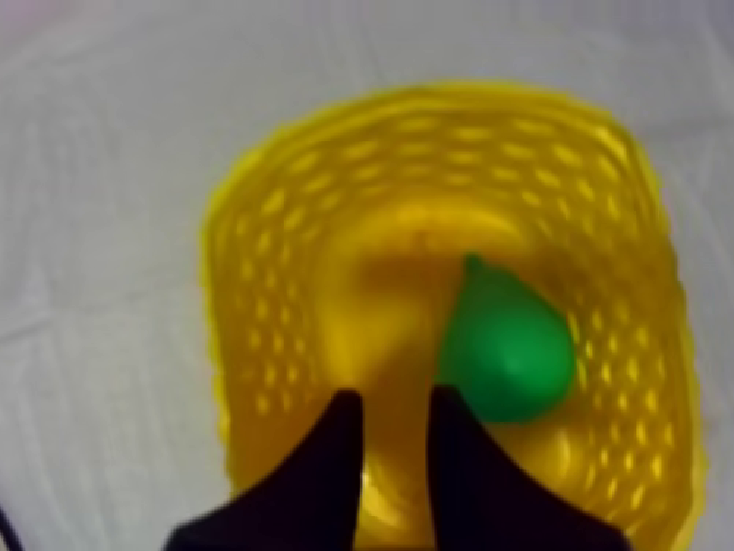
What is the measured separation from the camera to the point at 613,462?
24.3 centimetres

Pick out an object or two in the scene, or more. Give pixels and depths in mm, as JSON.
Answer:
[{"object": "lattice-walled yellow basket", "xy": [262, 220], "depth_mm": 233}, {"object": "green pear", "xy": [503, 352], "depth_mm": 239}]

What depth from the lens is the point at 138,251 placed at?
0.320 meters

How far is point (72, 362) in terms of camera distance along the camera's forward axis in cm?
31.2

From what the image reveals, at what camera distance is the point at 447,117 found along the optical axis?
22.4 centimetres

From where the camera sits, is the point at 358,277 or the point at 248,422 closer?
the point at 248,422

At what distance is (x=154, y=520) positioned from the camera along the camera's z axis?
0.291m

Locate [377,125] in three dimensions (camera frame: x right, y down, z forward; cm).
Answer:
(0.4, -6.0, 22.2)

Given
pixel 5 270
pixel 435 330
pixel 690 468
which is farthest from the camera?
pixel 5 270

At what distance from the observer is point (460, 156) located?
0.252m

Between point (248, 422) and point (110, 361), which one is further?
point (110, 361)

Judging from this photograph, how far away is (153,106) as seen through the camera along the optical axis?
33.5cm

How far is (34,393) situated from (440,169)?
0.913ft

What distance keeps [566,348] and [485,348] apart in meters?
0.036

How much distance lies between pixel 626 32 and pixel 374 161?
20.6 cm

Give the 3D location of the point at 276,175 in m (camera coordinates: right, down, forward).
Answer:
(-0.036, -0.040, 0.222)

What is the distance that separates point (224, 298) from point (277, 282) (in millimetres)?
46

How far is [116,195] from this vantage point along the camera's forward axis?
32.7 centimetres
